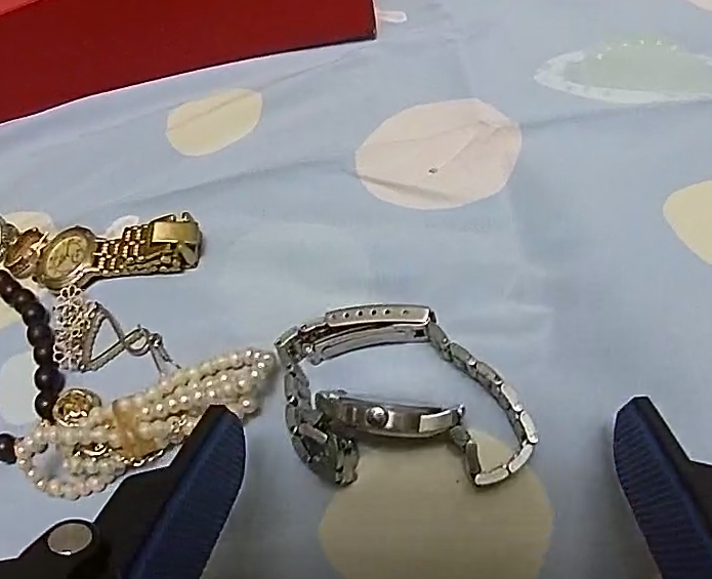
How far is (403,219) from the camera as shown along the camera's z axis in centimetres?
16.6

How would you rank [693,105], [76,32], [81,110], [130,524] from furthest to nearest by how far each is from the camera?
[81,110]
[76,32]
[693,105]
[130,524]

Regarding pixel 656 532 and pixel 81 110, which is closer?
pixel 656 532

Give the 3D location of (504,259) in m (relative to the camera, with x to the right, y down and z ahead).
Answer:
(0.037, -0.007, 0.153)

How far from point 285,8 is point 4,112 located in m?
0.127

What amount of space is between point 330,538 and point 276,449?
0.024 metres

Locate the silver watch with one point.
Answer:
(404, 401)

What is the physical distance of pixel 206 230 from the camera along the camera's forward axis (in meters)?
0.177

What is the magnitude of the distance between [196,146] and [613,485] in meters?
0.157

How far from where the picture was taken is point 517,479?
0.406 feet

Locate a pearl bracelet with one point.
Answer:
(158, 416)

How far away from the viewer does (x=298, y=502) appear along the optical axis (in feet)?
0.428

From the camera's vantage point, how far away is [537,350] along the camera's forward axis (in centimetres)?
13.8

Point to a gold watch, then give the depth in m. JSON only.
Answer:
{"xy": [117, 252], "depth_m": 0.177}

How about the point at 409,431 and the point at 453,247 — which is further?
the point at 453,247

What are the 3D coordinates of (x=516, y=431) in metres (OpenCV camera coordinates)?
(0.033, 0.030, 0.127)

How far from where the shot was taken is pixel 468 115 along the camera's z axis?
182mm

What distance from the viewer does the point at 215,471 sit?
106 mm

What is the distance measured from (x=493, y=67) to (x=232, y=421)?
141 millimetres

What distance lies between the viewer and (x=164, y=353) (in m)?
0.157
